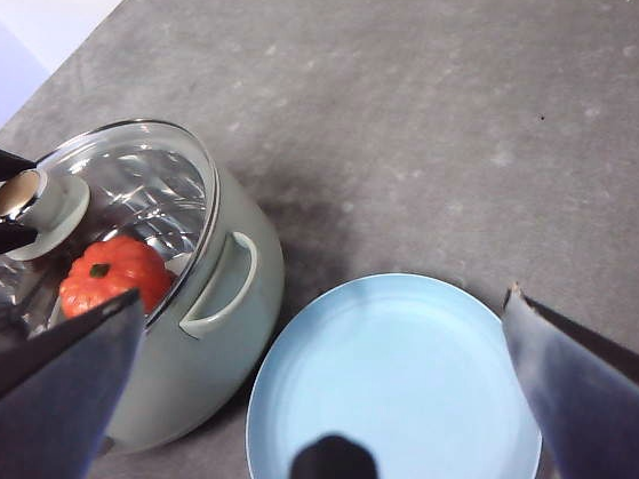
Taking the lid seen at 137,178 as the reference point, is the blue plate seen at 393,364 to the right or to the left in the picture?
=> right
moving the gripper 9 centimeters forward: do the fingertips end up short of the blue plate seen at 393,364?
=> yes
With the lid seen at 137,178 as the reference, is the blue plate seen at 393,364 down or up on screen?
=> down
